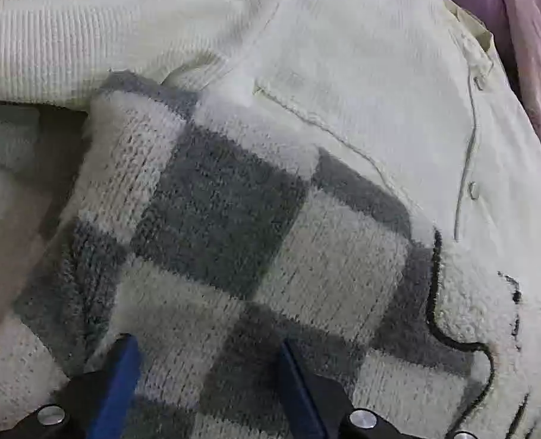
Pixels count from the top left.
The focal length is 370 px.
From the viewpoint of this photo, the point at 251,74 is 17.5 cm away.
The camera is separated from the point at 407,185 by 23.4 cm.
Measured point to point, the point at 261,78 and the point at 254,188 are 8.4 cm apart.
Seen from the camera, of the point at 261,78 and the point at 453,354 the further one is the point at 261,78.
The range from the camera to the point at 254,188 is 12.4 cm.
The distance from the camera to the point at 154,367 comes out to 10.6 cm.
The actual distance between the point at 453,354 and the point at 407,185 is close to 12.2 cm.
